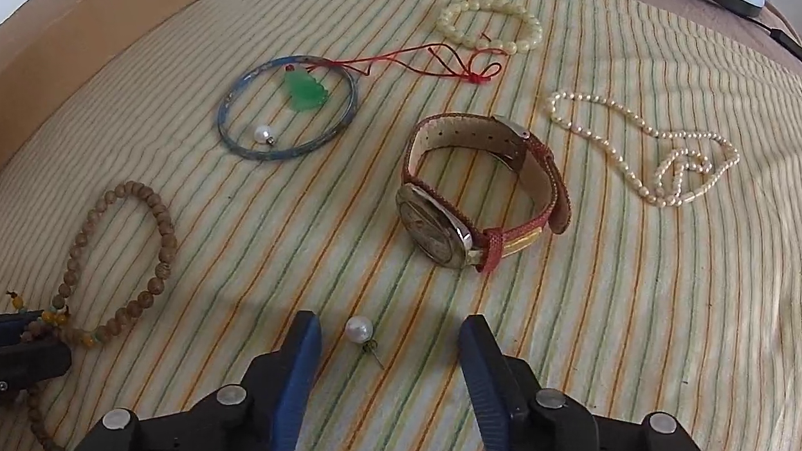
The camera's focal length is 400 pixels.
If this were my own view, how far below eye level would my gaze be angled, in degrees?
60°

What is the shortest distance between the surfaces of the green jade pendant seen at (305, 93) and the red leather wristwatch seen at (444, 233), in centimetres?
5.6cm

